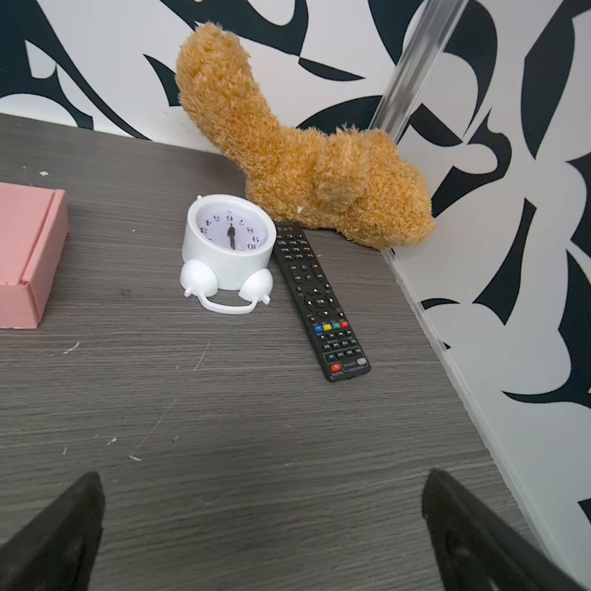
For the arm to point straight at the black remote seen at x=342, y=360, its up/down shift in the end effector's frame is 8.8 cm down.
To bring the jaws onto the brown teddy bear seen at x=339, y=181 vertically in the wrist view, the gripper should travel 3.7 cm up.
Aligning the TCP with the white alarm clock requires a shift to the left.
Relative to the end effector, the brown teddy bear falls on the right.
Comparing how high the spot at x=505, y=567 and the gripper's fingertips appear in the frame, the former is lower.
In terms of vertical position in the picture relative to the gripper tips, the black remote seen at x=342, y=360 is further up.
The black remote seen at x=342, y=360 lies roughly 20.5 cm from the fingertips.
